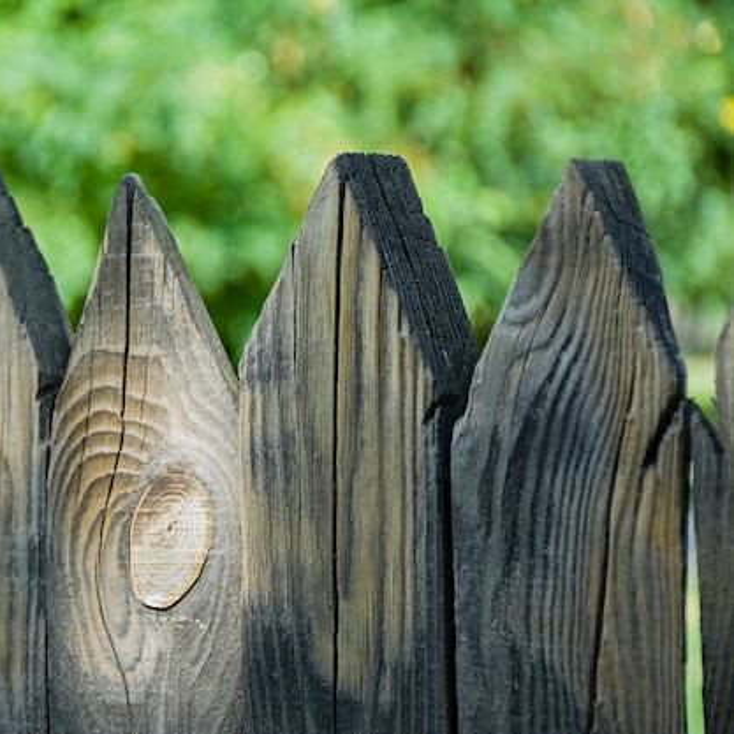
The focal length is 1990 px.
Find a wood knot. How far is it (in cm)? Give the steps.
Location: (169, 537)
Edges: (155, 608), (183, 470)
Apparent size = sqrt((183 - 155)**2 + (608 - 470)**2) = 141 px
Real size ~ 6.8 cm
Depth = focal length * real size / apparent size = 1990 * 6.8 / 141 = 96.0 cm
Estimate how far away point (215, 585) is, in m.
0.963
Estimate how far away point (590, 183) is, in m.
0.860
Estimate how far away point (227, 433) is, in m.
0.962
